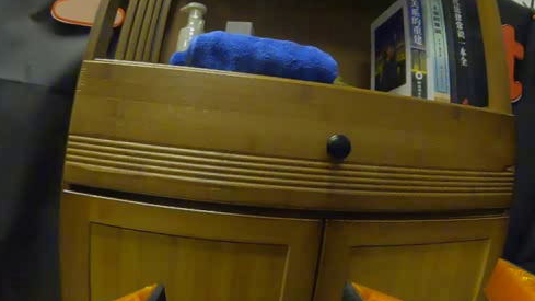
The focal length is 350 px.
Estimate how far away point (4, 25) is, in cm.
58.1
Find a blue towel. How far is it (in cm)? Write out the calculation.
Pixel: (256, 54)
Endpoints: (186, 46), (337, 64)
Apparent size = √((337 − 186)² + (64 − 46)²) = 152 px
Actual size ≈ 17.2 cm
Distance from the camera = focal length × actual size / apparent size = 350 × 17.2 / 152 = 39.6 cm
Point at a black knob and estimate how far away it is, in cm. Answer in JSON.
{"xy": [338, 146], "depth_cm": 32.4}
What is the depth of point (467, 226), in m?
0.34
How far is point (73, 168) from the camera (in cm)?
30.9
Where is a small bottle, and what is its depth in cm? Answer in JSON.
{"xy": [192, 25], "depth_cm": 59.5}
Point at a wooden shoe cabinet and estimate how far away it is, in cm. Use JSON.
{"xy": [289, 122], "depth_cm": 33.6}
